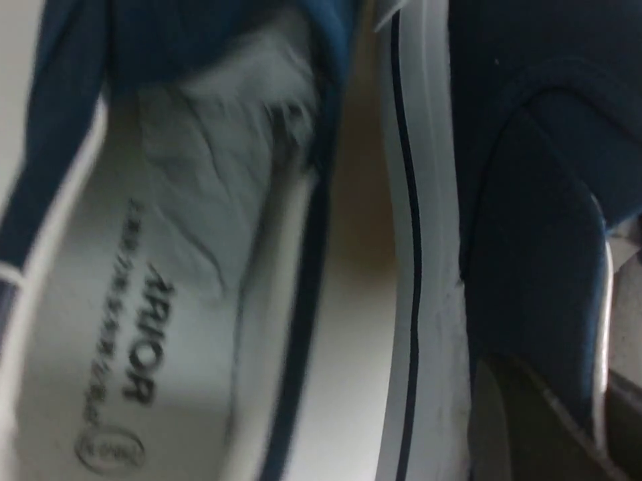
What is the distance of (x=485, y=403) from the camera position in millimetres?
109

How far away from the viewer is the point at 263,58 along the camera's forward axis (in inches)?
5.24

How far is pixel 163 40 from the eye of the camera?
0.13m

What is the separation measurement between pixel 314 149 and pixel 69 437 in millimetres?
96

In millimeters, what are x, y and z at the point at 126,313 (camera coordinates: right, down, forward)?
(-53, 20, 162)

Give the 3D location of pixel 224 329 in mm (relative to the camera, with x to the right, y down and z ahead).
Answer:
(-28, 25, 171)

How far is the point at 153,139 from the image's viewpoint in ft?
0.53

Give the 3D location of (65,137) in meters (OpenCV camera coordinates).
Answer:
(-0.054, -0.022, 0.126)

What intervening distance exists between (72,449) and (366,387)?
0.10m

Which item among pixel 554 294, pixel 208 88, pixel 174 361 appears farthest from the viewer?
pixel 174 361

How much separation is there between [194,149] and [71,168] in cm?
4.2

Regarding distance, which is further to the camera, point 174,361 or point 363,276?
point 363,276

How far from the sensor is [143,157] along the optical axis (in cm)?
16.3

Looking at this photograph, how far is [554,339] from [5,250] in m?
0.10

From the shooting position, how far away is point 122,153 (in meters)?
0.16

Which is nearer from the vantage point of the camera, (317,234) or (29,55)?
(317,234)

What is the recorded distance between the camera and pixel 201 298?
0.17 metres

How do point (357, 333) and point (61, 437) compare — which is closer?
point (61, 437)

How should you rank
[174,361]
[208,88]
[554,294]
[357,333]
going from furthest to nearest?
1. [357,333]
2. [174,361]
3. [208,88]
4. [554,294]

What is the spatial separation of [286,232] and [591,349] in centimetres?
7.5

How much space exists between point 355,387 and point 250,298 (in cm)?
6.8

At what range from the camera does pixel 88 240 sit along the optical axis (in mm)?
160

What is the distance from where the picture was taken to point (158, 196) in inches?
6.45
